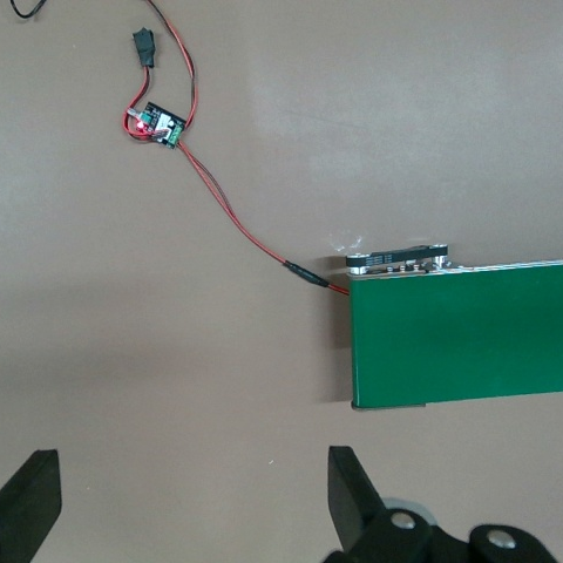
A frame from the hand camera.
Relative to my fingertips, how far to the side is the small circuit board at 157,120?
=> 0.067 meters left.
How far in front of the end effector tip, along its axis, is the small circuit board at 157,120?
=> Approximately 0.371 meters.
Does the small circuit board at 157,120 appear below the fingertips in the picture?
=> No.
